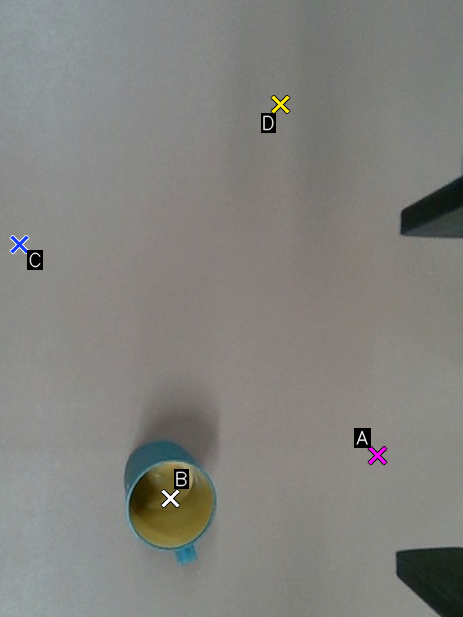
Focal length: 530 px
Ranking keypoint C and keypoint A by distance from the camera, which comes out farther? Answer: Keypoint A.
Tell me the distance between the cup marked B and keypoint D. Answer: About 44.4 centimetres.
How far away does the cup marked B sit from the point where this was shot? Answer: About 55.1 centimetres.
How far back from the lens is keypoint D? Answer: About 60.2 centimetres.
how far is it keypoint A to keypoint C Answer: About 46.1 centimetres.
